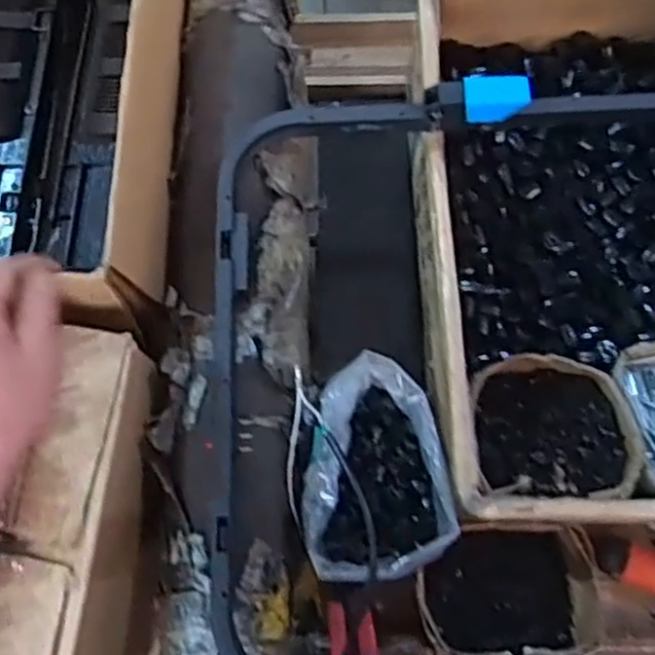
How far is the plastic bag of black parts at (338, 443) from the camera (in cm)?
65.8
